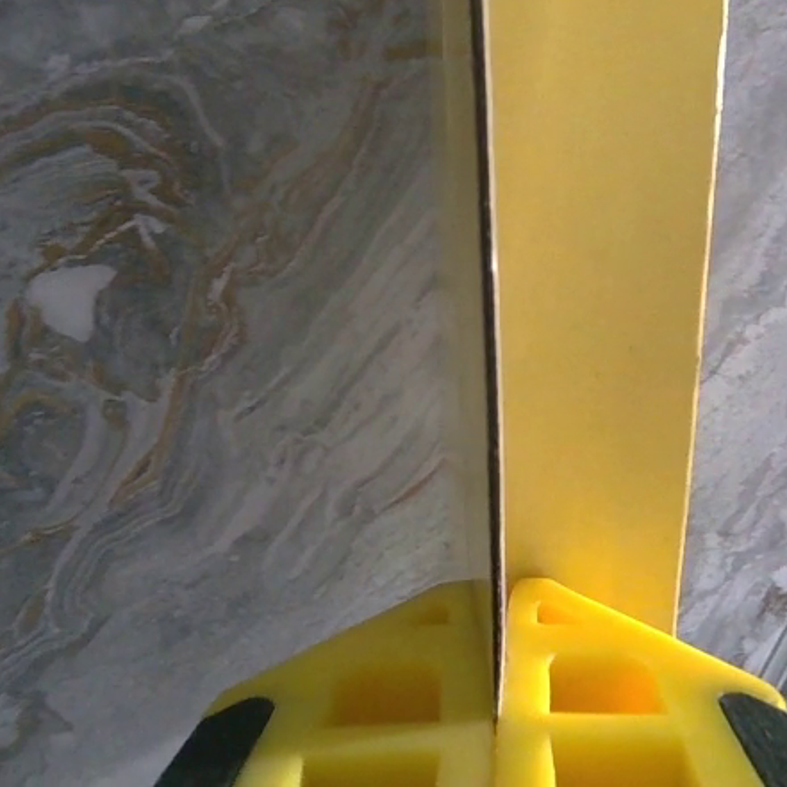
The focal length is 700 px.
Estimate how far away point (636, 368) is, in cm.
8.2
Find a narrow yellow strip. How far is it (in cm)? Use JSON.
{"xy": [604, 20], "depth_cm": 7.1}
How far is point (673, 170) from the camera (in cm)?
7.6
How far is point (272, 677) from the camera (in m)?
0.067
